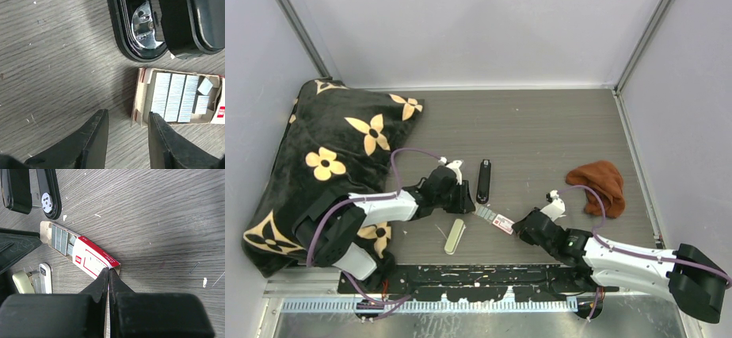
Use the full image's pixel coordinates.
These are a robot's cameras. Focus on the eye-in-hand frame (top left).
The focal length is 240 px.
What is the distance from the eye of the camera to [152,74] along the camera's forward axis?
6.38 inches

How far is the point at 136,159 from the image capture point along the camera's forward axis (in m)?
0.180

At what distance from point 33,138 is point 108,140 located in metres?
0.048

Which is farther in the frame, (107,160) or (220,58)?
(220,58)

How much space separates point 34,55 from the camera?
13.3 centimetres

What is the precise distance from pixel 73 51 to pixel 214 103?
11.9cm

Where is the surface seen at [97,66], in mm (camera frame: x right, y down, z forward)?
(-9, -11, 149)

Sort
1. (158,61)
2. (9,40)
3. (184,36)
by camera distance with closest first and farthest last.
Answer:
(184,36), (9,40), (158,61)

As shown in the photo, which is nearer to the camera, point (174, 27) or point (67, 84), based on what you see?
point (174, 27)

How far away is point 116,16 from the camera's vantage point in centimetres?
14.0

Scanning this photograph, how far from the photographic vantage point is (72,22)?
5.39 inches

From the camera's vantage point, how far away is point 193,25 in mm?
99

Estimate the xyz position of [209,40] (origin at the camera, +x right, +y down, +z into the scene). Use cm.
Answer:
(4.2, -1.9, 10.1)

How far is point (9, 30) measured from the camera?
0.125 m

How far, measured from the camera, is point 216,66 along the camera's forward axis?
19.4 centimetres
